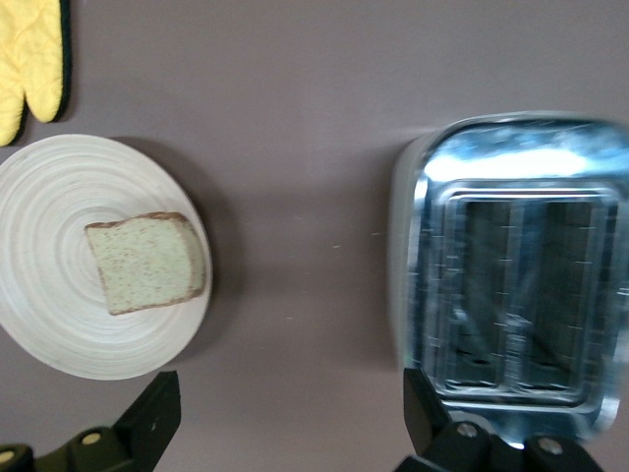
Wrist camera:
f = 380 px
If the gripper were to line up with the plate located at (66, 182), would it shift left or right?
=> left
In the eye-in-hand camera, how far vertically is the plate from the gripper's approach line? Use m.
=> up by 0.092 meters
